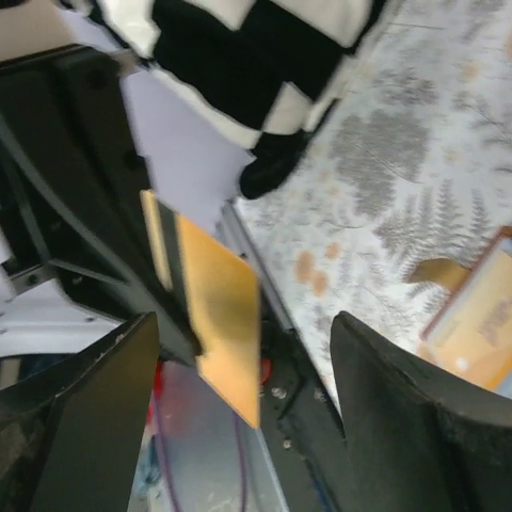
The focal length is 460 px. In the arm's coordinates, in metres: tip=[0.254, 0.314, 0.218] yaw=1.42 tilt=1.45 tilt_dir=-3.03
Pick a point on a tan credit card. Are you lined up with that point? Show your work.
Tan credit card: at (205, 274)
Going straight down, the gripper lands at: (243, 317)
Gap right in the image ≈ -0.004 m
Gap up in the image ≈ 0.015 m
Image right, in the arm's axes = (cos(yaw), sin(yaw)) = (cos(1.42), sin(1.42)) = (0.150, 0.989)
Image up, in the arm's axes = (-sin(yaw), cos(yaw)) = (-0.989, 0.150)
Move = gap right · image right + gap up · image up = -0.004 · (0.150, 0.989) + 0.015 · (-0.989, 0.150) = (-0.015, -0.002) m
Goal = tip + move = (0.254, 0.314) + (-0.015, -0.002) = (0.239, 0.312) m
Distance to move = √((-0.015)² + (-0.002)²) = 0.015 m
Lined up (within 0.02 m)? 0.015 < 0.02, so yes
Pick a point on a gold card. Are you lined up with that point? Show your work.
Gold card: at (509, 308)
Going straight down, the gripper lands at: (243, 317)
Gap right in the image ≈ -0.042 m, ignoring height (the point only appears right of the landing spot because of the viewpoint)
Gap up in the image ≈ 0.042 m
Image right, in the arm's axes = (cos(yaw), sin(yaw)) = (cos(1.42), sin(1.42)) = (0.150, 0.989)
Image up, in the arm's axes = (-sin(yaw), cos(yaw)) = (-0.989, 0.150)
Move = gap right · image right + gap up · image up = -0.042 · (0.150, 0.989) + 0.042 · (-0.989, 0.150) = (-0.048, -0.035) m
Goal = tip + move = (0.254, 0.314) + (-0.048, -0.035) = (0.206, 0.279) m
Distance to move = √((-0.048)² + (-0.035)²) = 0.059 m
Lined up (within 0.02 m)? 0.059 ≥ 0.02, so no
